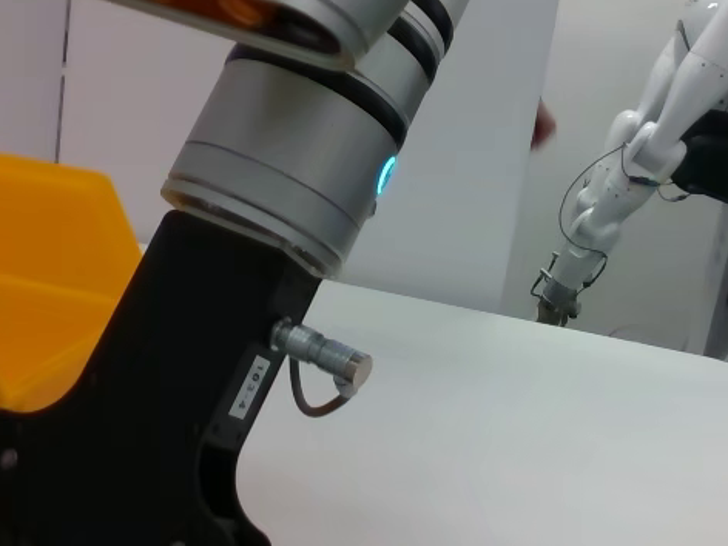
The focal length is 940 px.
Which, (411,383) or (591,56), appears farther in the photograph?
(591,56)

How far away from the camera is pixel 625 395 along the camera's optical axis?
0.624 m

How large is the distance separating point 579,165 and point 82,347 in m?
2.382

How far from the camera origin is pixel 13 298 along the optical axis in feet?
1.566

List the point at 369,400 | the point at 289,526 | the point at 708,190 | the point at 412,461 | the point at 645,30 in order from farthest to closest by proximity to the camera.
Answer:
the point at 645,30
the point at 708,190
the point at 369,400
the point at 412,461
the point at 289,526

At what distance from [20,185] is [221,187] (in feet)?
0.886

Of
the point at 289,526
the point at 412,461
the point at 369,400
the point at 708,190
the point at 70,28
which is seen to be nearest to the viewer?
the point at 289,526

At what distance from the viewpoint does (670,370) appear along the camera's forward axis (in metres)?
0.688

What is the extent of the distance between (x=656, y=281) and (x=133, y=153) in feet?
6.800

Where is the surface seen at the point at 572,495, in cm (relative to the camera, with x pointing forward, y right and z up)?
(47.3, 10.5, -11.2)

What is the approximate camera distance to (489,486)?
47.0 centimetres

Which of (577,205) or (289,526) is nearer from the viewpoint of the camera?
(289,526)

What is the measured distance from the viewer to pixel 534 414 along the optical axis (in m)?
0.569

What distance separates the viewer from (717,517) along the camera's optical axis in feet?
1.550

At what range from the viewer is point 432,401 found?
0.565 metres

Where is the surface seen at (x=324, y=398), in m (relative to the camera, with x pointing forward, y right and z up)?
(0.547, -0.023, -0.073)

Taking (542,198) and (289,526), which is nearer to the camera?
(289,526)

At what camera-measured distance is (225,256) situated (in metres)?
0.237

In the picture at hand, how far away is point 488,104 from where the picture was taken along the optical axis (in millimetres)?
755

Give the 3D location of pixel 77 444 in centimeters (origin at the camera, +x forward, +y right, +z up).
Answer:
(23.5, -7.0, -4.2)

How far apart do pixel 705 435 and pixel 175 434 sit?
1.431 feet

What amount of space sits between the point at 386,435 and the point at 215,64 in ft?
1.344

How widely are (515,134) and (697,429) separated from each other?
28.5cm
